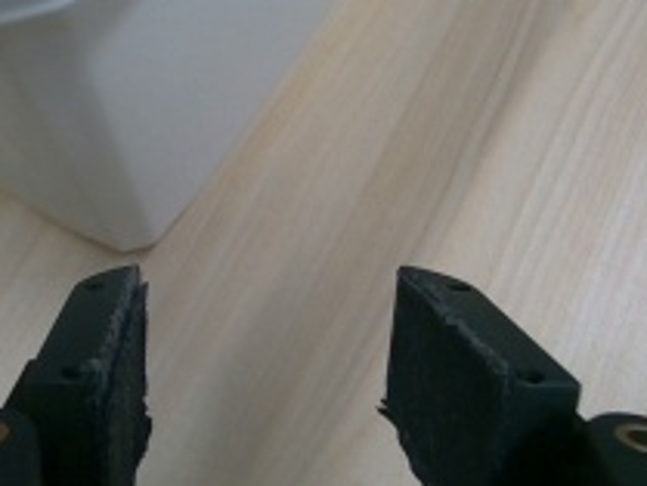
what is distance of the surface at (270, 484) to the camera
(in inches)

7.1in

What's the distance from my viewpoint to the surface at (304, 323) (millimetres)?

200mm

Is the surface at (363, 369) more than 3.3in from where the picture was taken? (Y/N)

Y

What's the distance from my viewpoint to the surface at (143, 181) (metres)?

0.171m

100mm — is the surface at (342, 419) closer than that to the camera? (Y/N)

N

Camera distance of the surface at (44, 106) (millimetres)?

128mm

